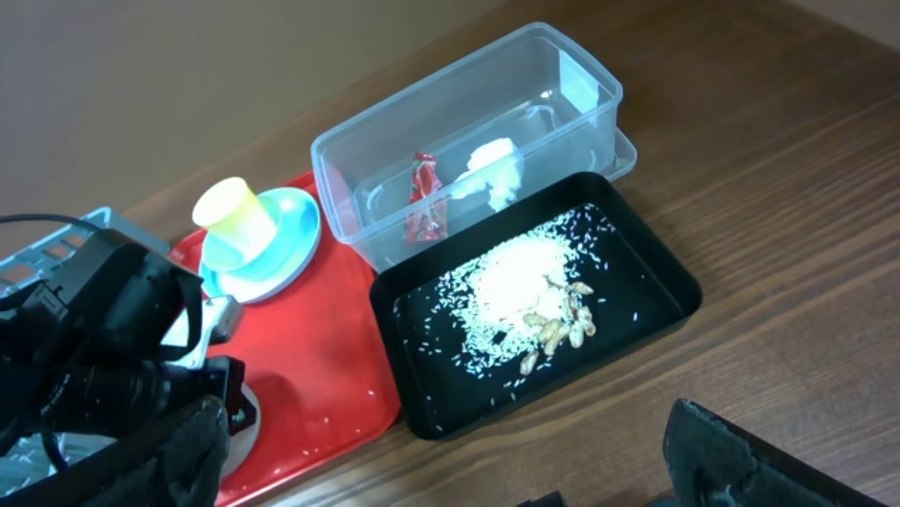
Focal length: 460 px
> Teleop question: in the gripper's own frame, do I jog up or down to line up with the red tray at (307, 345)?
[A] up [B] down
B
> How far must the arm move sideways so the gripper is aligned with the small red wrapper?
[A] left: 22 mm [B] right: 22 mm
A
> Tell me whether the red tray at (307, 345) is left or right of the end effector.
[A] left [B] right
A
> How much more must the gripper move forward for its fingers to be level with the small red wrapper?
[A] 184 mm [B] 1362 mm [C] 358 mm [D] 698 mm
C
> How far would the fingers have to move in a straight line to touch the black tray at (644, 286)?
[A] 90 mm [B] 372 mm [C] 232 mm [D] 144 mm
B
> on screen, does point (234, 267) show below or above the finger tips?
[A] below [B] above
B
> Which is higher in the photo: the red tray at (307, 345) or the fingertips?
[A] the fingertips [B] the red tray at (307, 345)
B
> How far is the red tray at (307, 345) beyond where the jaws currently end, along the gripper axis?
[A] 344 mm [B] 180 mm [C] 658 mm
A
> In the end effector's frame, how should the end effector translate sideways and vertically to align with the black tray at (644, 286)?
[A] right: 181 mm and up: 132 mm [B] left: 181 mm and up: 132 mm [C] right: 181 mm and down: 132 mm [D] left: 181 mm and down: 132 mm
C
